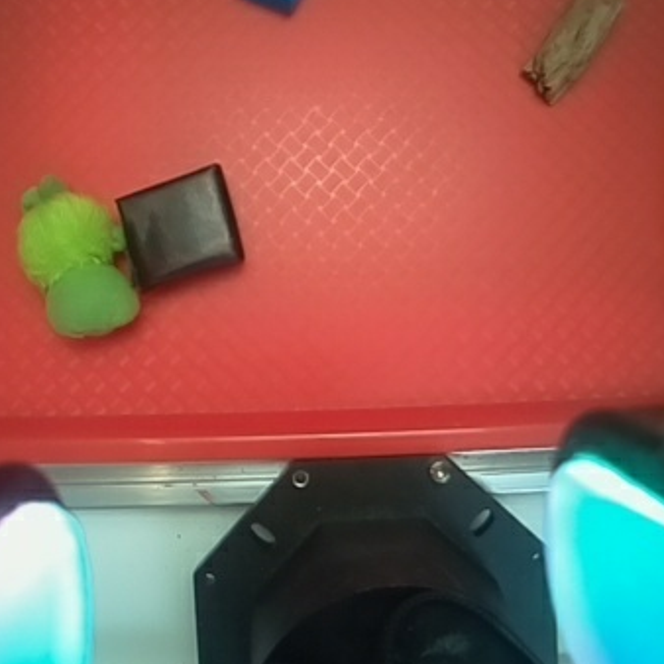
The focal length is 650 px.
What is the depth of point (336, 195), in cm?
31.1
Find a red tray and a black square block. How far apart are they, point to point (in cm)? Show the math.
Red tray: pixel (413, 387), depth ≈ 30.4 cm
Black square block: pixel (181, 222), depth ≈ 29.4 cm
Gap across the image ≈ 13.1 cm
Depth gap = 30.4 - 29.4 = 1.0 cm
Straight-line distance = √(gap across the image² + depth gap²) = √(13.1² + 1.0²) = 13.1 cm
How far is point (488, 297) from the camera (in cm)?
30.9
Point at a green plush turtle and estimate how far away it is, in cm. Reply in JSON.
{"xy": [69, 258], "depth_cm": 28.5}
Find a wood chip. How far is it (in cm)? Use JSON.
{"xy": [576, 44], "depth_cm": 31.1}
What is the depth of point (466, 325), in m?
0.31
